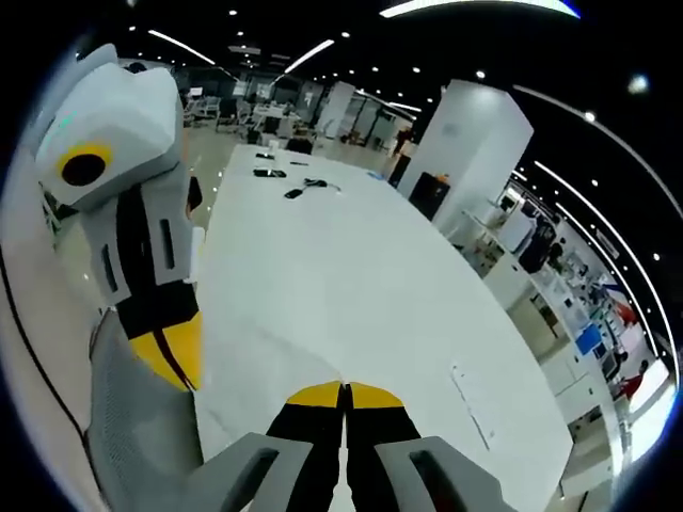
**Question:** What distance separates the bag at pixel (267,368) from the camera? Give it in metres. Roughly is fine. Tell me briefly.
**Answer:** The bag at pixel (267,368) is at a depth of 0.37 metres.

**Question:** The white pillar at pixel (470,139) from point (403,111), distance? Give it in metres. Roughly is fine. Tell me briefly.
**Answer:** Straight-line distance, the white pillar at pixel (470,139) to point (403,111): 4.13 metres.

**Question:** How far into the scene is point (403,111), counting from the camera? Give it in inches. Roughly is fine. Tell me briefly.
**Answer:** The camera sees point (403,111) at a depth of 199 inches.

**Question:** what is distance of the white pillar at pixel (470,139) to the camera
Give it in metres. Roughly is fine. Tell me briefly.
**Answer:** The camera sees the white pillar at pixel (470,139) at a depth of 2.16 metres.

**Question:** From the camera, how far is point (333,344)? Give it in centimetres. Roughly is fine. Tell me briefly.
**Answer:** The camera sees point (333,344) at a depth of 46 centimetres.

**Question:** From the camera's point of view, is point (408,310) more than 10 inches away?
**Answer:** Yes.

